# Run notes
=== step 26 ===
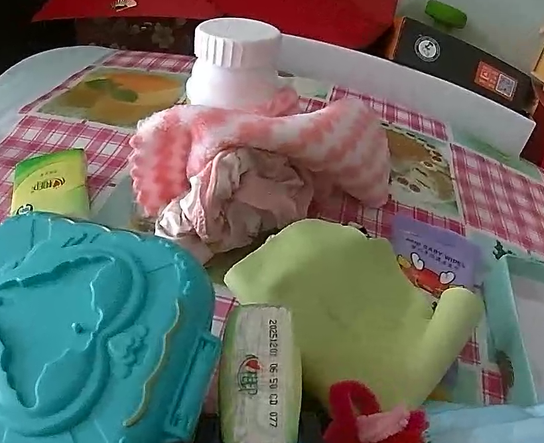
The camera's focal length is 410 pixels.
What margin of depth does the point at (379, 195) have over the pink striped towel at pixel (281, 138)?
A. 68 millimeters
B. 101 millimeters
A.
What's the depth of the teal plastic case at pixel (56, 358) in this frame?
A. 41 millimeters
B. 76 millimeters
B.
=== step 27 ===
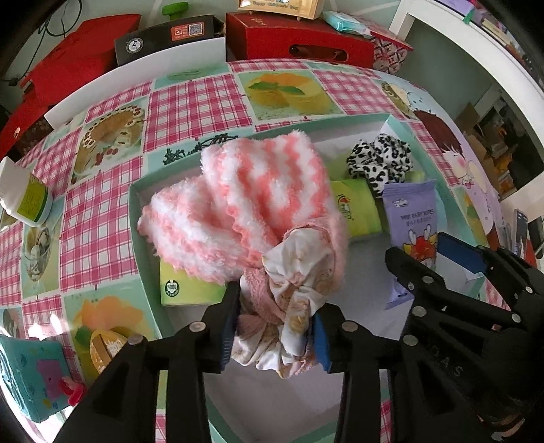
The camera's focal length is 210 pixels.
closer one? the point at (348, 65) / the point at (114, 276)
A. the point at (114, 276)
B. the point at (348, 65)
A.
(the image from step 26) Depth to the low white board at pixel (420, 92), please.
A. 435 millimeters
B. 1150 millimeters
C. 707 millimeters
A.
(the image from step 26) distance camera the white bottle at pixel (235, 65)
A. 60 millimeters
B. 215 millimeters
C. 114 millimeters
B.
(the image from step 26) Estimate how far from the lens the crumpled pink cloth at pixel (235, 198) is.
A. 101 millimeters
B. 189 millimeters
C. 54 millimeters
B.
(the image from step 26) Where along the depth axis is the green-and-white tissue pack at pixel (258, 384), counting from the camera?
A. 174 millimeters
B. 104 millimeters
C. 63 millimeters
B.
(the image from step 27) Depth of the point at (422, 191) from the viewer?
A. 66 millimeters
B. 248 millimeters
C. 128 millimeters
C.
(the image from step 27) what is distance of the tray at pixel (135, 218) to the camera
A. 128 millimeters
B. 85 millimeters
A.
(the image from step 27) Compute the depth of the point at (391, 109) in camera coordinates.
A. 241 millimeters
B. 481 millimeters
A.
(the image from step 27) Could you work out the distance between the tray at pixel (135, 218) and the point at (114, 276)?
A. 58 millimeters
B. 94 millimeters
A.
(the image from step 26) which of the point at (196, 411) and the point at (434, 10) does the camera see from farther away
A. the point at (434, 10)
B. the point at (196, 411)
A.
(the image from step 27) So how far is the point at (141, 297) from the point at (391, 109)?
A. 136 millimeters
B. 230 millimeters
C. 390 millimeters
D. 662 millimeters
C.
